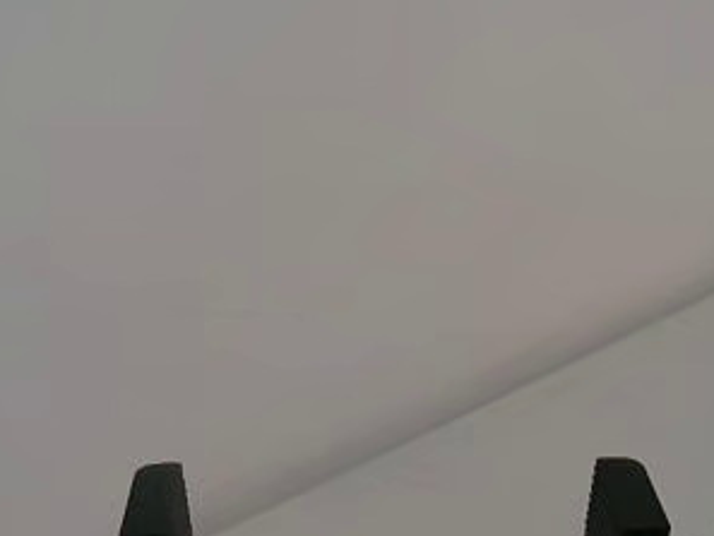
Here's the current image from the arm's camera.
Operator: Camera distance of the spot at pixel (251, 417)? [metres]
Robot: 0.388 metres.
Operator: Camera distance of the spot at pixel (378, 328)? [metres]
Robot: 0.414 metres.
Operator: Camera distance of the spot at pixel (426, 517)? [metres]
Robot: 0.348 metres.
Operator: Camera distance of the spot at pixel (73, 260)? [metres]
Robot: 0.336 metres.
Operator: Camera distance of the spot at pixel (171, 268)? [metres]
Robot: 0.356 metres.
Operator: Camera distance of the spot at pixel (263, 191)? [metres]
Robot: 0.368 metres.
